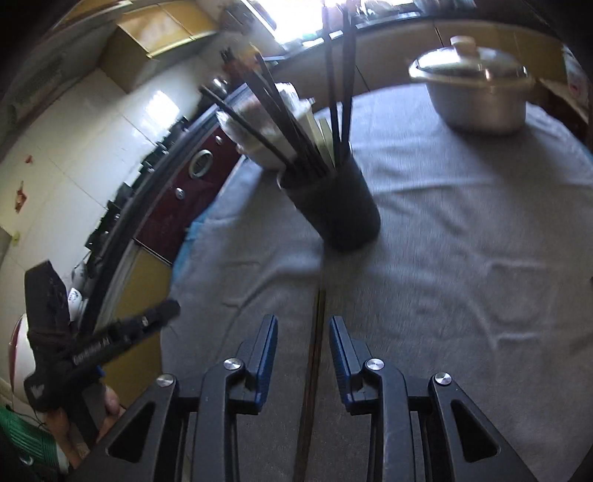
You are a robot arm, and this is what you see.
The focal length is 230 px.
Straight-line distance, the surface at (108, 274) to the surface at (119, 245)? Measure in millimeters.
about 73 millimeters
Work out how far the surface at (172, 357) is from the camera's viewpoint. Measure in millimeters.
about 337 millimeters
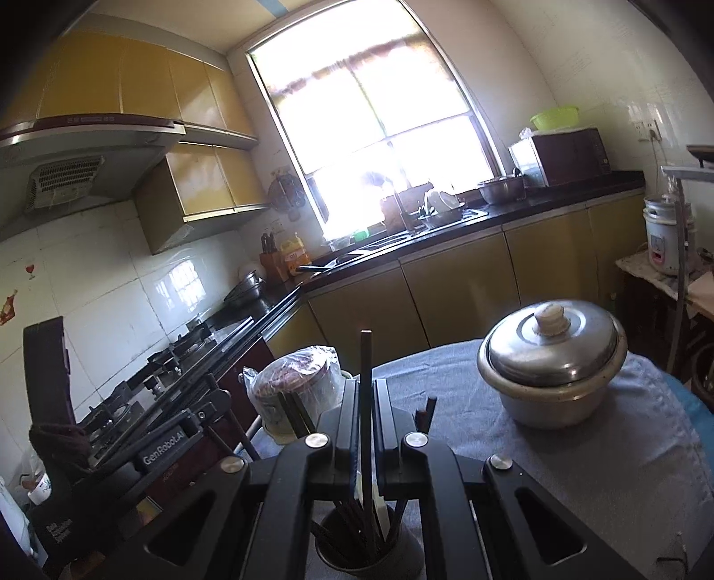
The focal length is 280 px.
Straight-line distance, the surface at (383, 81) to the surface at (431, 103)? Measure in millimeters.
about 327 millimeters
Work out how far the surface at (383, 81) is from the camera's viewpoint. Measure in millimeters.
about 1216 millimeters
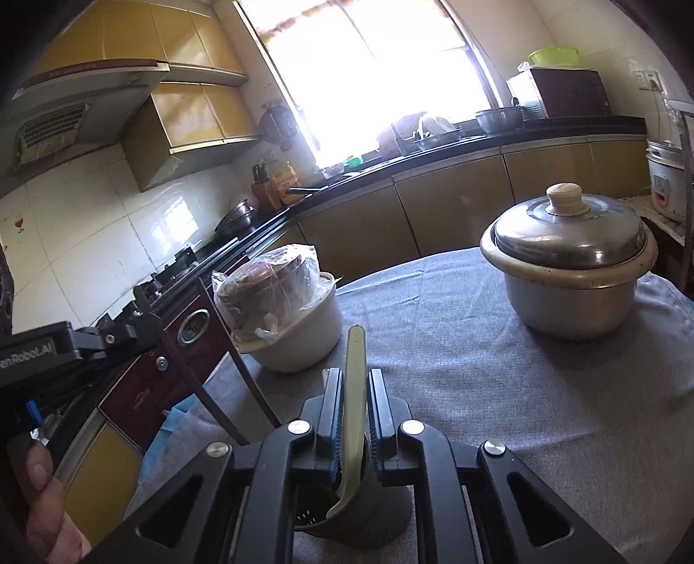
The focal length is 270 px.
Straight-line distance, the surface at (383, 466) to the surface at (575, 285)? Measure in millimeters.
about 205 millimeters
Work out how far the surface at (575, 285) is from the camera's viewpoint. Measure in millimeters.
about 158 millimeters
